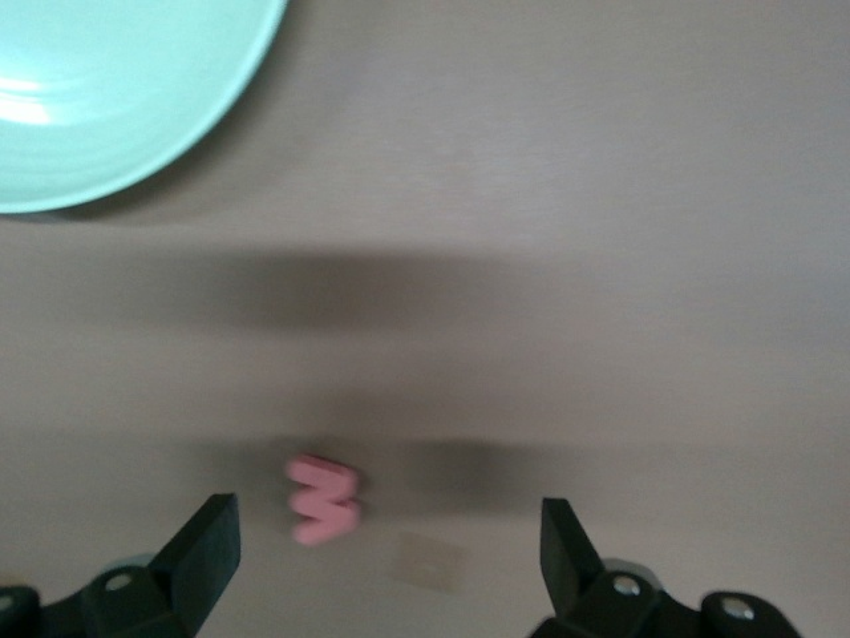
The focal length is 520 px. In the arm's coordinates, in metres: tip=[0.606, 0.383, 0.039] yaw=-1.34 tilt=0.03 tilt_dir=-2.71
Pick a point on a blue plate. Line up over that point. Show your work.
Blue plate: at (113, 85)
Where the gripper would land: (399, 452)
Offset right in the picture: about -0.096 m
Offset up in the picture: about 0.140 m
Picture right, in the arm's axes = (cos(yaw), sin(yaw)) = (cos(-1.34), sin(-1.34)) = (0.229, -0.973)
Picture up, in the arm's axes = (-sin(yaw), cos(yaw)) = (0.973, 0.229)
Move = offset right * picture right + offset up * picture up = -0.096 * (0.229, -0.973) + 0.140 * (0.973, 0.229) = (0.114, 0.125) m
Target = tip + move = (0.606, 0.383) + (0.114, 0.125) = (0.720, 0.508) m
Distance to move = sqrt(0.114^2 + 0.125^2) = 0.169 m
Lined up already (within 0.02 m)? 0.169 >= 0.02, so no
